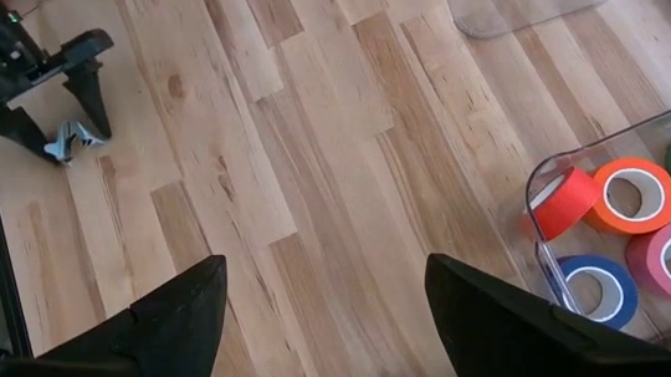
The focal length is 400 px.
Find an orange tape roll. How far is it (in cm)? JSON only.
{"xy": [633, 169], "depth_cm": 32.1}
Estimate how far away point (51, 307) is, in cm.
42.9
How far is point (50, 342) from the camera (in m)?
0.423
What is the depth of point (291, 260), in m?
0.390
